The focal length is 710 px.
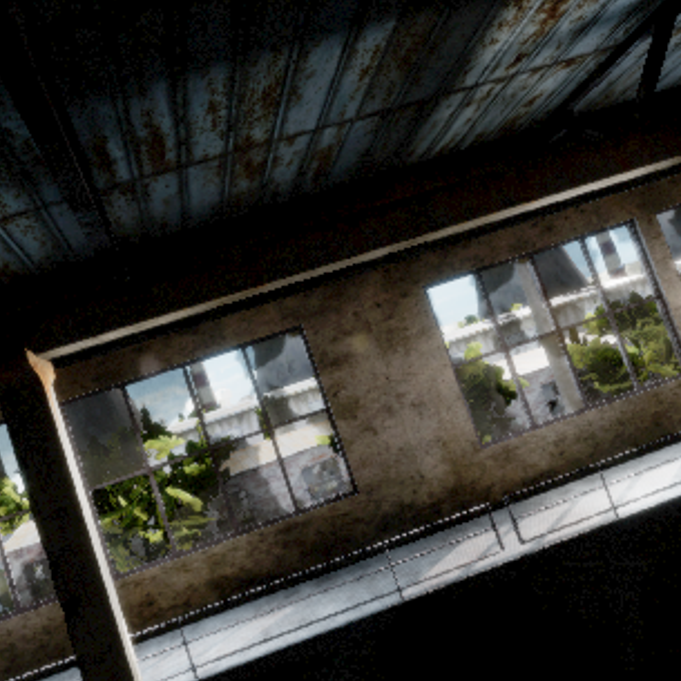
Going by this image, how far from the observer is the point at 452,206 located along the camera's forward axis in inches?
319

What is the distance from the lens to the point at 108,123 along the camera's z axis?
6.69 m

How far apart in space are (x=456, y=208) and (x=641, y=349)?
2647cm

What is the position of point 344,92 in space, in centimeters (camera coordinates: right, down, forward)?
(2, -274, 800)

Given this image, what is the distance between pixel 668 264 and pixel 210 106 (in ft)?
27.1

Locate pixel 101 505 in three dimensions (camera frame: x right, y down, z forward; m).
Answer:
(-7.95, 5.49, 22.91)

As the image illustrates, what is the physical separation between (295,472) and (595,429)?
21612 millimetres

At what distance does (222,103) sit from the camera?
7.17 m

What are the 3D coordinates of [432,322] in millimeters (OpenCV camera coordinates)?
(1358, -265, 11131)

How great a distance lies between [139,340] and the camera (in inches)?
398

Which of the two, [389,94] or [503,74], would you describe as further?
[503,74]

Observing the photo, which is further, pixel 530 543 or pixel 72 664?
pixel 72 664

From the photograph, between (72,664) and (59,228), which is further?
(72,664)

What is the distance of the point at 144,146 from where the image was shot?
7419 mm

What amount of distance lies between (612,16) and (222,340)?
21.0 feet

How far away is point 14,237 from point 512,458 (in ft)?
25.3

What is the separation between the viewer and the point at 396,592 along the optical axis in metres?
8.35

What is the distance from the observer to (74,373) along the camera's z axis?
994 cm

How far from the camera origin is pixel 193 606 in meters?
9.83

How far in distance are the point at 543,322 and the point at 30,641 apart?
1210 centimetres

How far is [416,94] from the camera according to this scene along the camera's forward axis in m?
8.81
